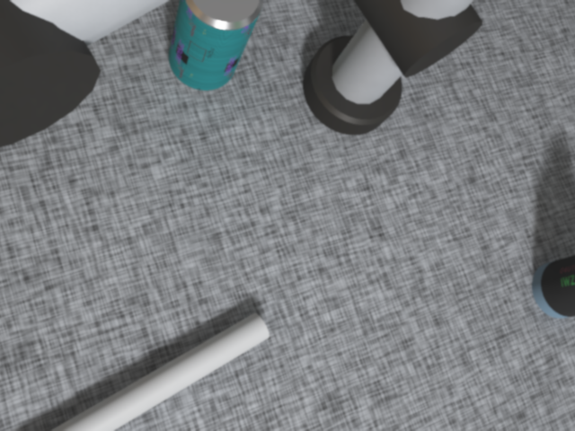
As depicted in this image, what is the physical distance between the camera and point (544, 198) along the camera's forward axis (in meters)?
0.707

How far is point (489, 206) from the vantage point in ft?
2.248

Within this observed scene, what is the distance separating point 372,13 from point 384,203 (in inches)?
8.06

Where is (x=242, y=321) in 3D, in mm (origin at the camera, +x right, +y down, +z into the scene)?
(-40, 92, 565)

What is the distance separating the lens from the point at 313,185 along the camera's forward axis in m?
0.635

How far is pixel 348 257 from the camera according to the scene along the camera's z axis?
62.6 centimetres

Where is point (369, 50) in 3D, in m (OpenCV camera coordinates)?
(0.071, -0.141, 0.556)

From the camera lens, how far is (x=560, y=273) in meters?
0.636

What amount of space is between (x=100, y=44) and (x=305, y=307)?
313mm

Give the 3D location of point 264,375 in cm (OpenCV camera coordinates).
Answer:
(-2.0, 14.2, 57.4)

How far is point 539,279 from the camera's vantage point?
2.181 ft

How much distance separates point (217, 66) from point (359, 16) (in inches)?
8.02

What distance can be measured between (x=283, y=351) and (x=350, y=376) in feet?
0.223

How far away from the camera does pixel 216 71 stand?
0.587m

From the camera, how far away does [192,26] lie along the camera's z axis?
52.9 cm

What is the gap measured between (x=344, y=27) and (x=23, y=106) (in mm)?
477

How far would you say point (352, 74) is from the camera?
59.5cm

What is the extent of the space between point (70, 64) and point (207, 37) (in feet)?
0.921
